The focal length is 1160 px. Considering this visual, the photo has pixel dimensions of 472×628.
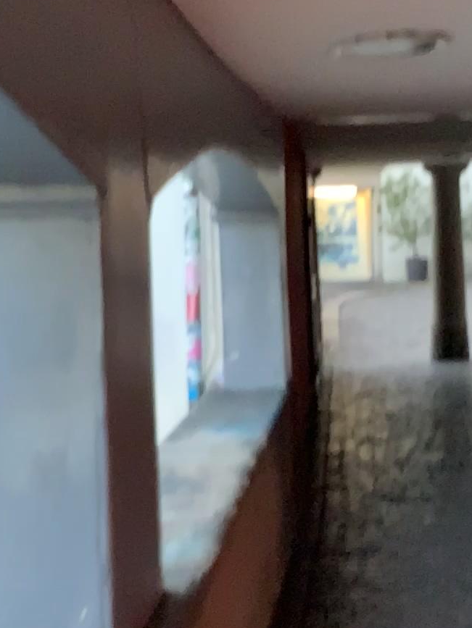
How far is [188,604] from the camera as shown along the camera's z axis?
2.49 metres

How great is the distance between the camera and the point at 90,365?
2.11 meters

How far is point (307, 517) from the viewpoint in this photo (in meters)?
4.90

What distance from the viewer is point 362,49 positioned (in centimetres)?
376

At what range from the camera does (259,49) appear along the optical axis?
12.0ft

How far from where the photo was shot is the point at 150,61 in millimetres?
2547

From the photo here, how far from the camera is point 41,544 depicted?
7.00ft

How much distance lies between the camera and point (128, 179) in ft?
7.15
